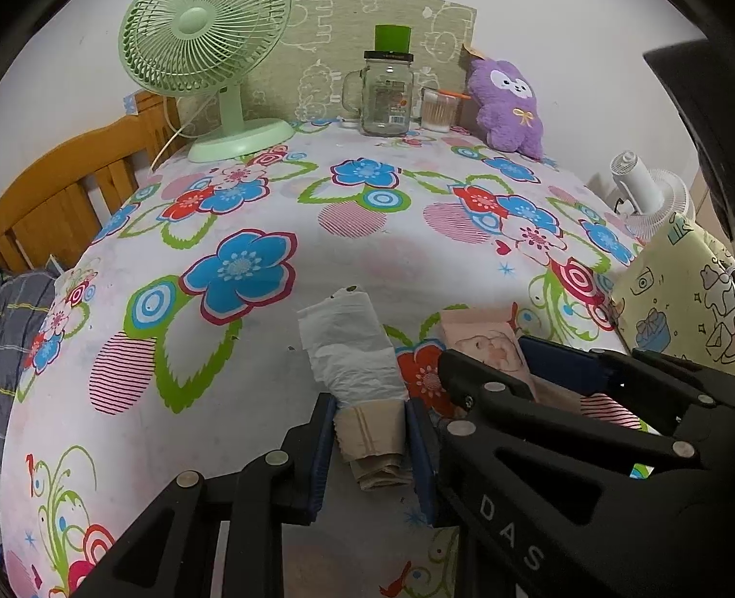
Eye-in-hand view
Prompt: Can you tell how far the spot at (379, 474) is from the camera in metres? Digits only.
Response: 0.099

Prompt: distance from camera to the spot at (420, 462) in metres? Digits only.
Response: 0.076

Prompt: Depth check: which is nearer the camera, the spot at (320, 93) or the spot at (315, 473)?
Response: spot at (315, 473)

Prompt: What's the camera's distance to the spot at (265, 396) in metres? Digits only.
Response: 0.130

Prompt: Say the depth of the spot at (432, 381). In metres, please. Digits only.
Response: 0.139

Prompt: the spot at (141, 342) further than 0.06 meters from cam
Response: Yes

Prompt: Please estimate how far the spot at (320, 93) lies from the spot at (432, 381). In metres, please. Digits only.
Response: 0.554

